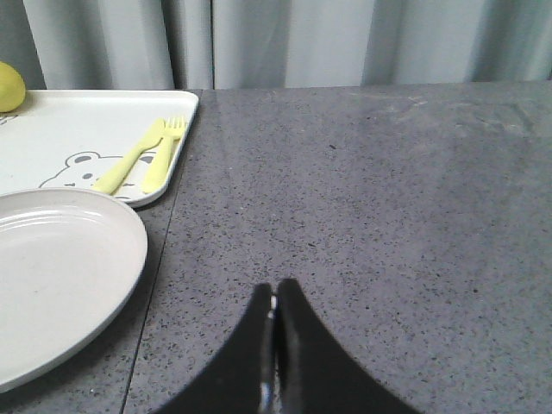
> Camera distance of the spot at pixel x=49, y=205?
roughly 38.2 cm
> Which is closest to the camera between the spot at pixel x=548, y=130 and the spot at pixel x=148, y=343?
the spot at pixel x=148, y=343
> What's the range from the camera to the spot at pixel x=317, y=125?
roughly 54.7 cm
